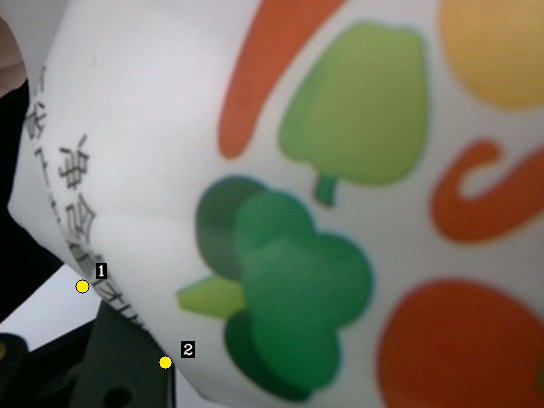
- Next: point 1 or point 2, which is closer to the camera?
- Point 2.
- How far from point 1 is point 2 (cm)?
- 29.4 cm.
